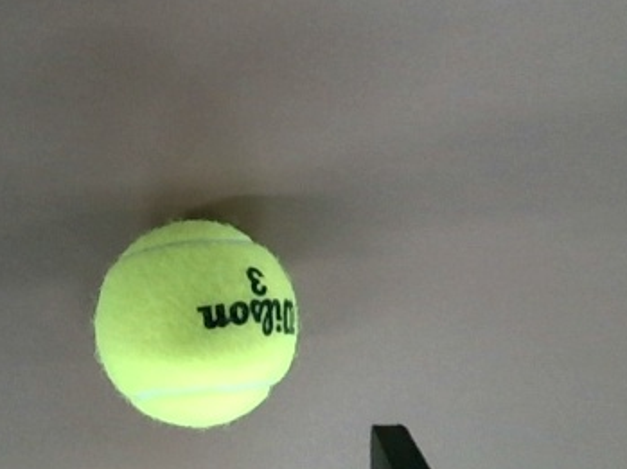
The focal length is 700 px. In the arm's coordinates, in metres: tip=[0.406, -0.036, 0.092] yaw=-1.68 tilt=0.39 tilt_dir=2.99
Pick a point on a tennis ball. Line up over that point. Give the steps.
Tennis ball: at (194, 322)
Where the gripper would land: (175, 331)
Gap right in the image ≈ 0.006 m
Gap up in the image ≈ 0.002 m
Image right, in the arm's axes = (cos(yaw), sin(yaw)) = (cos(-1.68), sin(-1.68)) = (-0.109, -0.994)
Image up, in the arm's axes = (-sin(yaw), cos(yaw)) = (0.994, -0.109)
Move = gap right × image right + gap up × image up = 0.006 × (-0.109, -0.994) + 0.002 × (0.994, -0.109) = (0.001, -0.006) m
Goal = tip + move = (0.406, -0.036) + (0.001, -0.006) = (0.407, -0.042) m
Distance to move = √(0.001² + (-0.006)²) = 0.006 m
Lined up before the move (within 0.02 m)? 0.006 < 0.02, so yes
